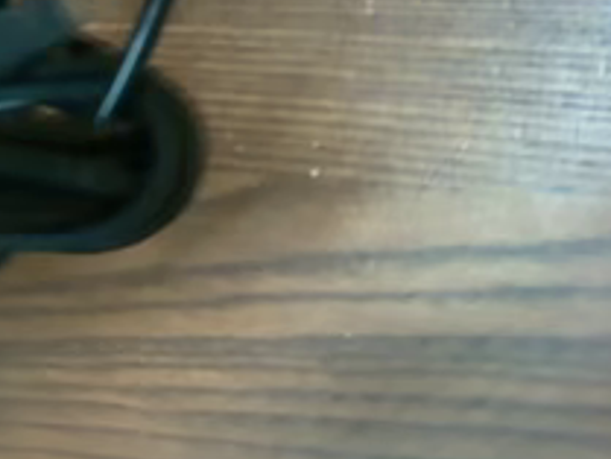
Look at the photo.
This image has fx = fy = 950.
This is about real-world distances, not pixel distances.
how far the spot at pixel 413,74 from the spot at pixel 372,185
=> Best guess: 2.8 cm.
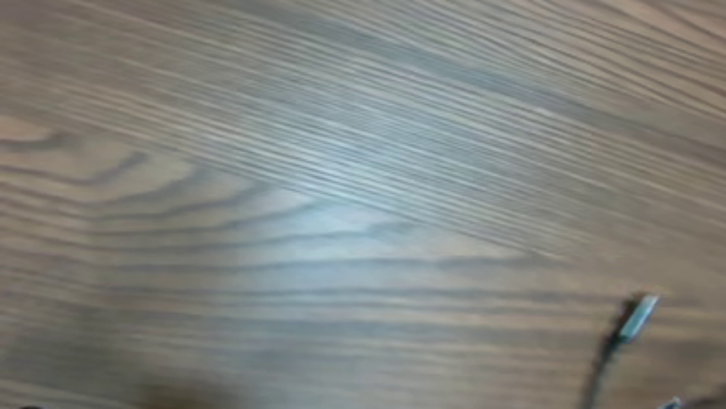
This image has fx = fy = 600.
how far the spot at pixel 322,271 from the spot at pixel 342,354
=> Best guess: 4.5 cm.
